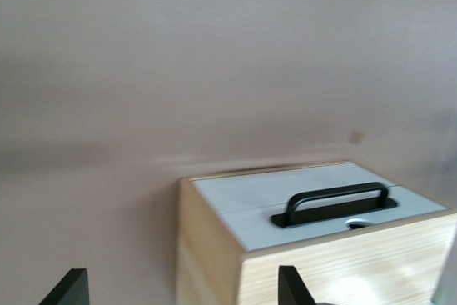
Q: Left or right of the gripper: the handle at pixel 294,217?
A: right
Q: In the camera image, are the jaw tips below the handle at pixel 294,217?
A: yes
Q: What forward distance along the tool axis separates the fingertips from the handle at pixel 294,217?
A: about 8.7 inches
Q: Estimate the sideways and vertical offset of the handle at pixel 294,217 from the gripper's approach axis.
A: 4.6 inches to the right / 1.5 inches down
